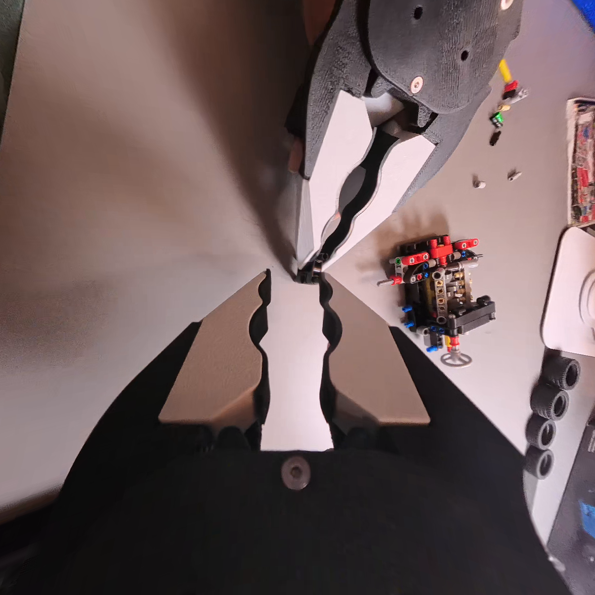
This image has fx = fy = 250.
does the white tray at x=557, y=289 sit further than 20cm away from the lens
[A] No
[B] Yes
B
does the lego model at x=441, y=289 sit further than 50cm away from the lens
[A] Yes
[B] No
B
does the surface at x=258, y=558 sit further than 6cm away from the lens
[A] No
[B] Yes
A
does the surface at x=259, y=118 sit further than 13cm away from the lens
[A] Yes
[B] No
A
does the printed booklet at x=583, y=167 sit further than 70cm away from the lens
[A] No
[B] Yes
A
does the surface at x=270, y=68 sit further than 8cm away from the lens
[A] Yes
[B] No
A
